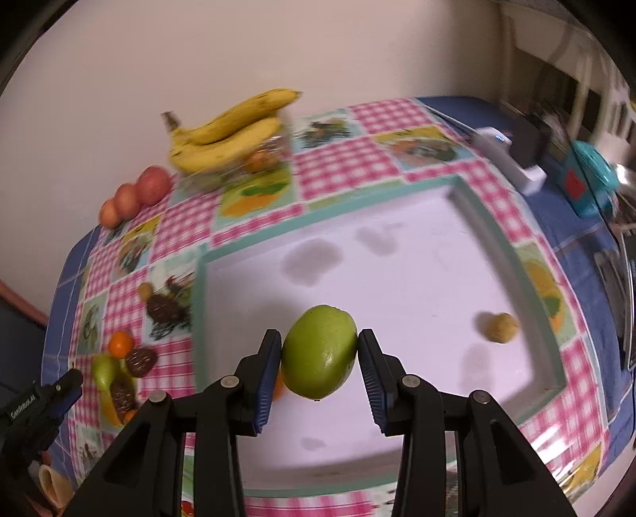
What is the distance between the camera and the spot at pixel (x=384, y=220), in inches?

9.3 inches

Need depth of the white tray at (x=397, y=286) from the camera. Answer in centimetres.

20.1 centimetres

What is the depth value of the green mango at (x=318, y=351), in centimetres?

10.8 centimetres

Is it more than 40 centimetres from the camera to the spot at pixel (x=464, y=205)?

no

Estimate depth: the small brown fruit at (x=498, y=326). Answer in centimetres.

14.5 centimetres

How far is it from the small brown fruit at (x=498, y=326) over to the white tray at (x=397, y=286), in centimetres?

9.4 centimetres

